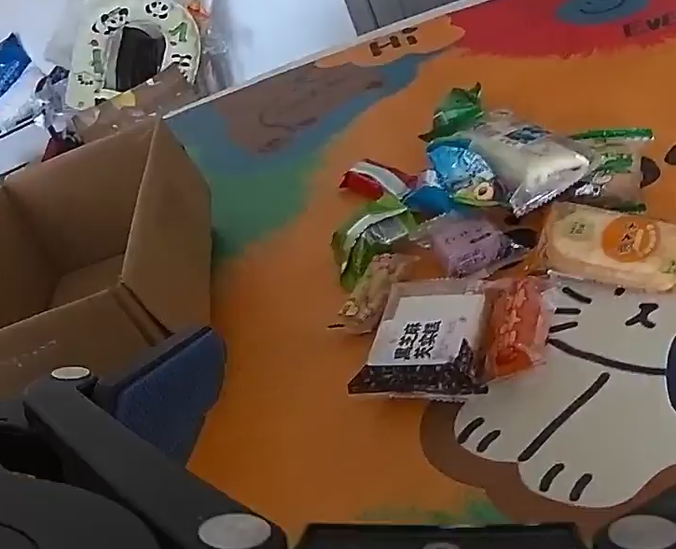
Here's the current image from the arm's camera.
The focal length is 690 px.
Which one's further back, point (x=91, y=213) or point (x=603, y=433)?
Point (x=91, y=213).
Quick check: how far is point (x=89, y=32) from point (x=603, y=433)?
Around 174.9 cm.
Is point (x=89, y=32) at less than 360 cm from the camera?
Yes.
With point (x=145, y=291) as zero, what's the depth of point (x=296, y=35)?
Around 173.9 cm.
Check if point (x=394, y=16) is closer to camera than point (x=606, y=386).
No.
